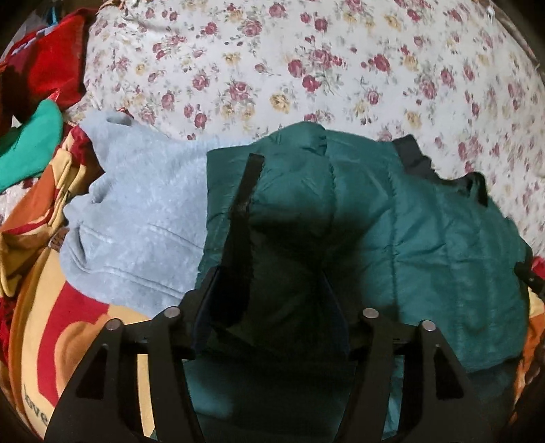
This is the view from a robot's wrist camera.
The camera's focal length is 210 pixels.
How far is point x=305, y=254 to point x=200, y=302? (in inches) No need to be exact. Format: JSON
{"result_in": 3}
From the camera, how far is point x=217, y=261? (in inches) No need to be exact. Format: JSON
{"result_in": 5}
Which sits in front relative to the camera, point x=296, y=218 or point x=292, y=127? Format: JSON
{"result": "point x=296, y=218"}
